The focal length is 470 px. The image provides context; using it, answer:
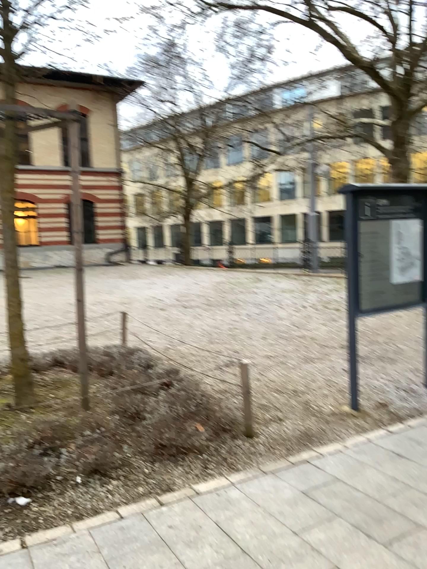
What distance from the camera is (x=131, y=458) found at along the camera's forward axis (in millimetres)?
3172

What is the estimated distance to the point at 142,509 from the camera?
8.74ft

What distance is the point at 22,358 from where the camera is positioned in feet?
13.4

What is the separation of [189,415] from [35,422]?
116cm

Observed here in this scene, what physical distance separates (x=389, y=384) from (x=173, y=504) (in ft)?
9.24

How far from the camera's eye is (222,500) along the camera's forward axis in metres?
2.72

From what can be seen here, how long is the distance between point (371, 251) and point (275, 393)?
165cm

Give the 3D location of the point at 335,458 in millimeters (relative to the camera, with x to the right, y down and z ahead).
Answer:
(843, 1229, 3225)

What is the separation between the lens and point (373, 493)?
2.76 metres

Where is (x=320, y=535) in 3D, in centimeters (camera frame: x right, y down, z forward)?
(54, 129, 237)

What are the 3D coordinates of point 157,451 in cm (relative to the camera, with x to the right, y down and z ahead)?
(-39, 124, 337)

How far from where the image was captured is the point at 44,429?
3395 millimetres

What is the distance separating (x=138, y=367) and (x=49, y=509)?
2.11 metres

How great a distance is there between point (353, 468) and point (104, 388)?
218cm

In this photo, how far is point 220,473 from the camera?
3.07 meters

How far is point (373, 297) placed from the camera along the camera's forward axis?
166 inches

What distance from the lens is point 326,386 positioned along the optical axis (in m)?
4.73
